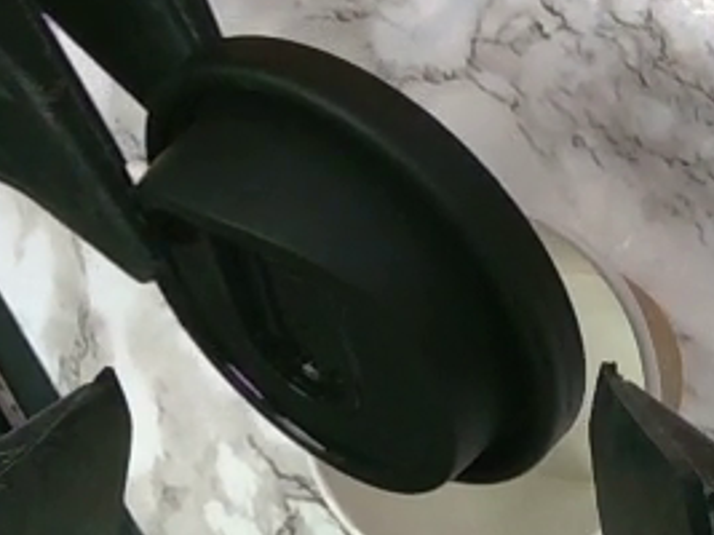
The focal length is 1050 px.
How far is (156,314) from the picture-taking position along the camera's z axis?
394 mm

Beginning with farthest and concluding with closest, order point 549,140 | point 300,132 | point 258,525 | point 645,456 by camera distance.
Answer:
point 258,525 → point 549,140 → point 300,132 → point 645,456

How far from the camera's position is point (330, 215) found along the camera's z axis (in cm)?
14.3

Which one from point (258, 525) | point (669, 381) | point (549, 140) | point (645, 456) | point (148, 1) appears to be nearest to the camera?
point (645, 456)

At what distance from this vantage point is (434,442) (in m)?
0.152

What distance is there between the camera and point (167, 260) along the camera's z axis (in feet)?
0.582

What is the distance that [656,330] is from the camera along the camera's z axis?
30.3 centimetres

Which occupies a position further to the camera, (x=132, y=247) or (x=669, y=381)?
(x=669, y=381)

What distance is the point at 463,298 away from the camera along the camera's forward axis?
0.143m

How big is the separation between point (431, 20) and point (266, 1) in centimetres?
6.7

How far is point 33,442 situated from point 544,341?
0.225 ft

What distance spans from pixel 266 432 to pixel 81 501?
0.802 feet

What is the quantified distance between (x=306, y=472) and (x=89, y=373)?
0.102 m

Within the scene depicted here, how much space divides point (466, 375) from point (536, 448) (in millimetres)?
25

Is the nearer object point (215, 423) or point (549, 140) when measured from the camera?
point (549, 140)

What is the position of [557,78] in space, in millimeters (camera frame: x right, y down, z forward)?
(62, -58, 322)

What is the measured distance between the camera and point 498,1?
33.2cm

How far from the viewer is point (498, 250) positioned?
14.0 centimetres

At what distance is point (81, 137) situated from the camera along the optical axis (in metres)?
0.166

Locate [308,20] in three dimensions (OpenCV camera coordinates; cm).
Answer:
(-1.7, -8.6, 36.7)

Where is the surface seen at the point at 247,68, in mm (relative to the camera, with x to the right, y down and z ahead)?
(-16, -28, 151)

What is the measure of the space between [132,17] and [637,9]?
0.604 ft

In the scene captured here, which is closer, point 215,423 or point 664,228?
point 664,228
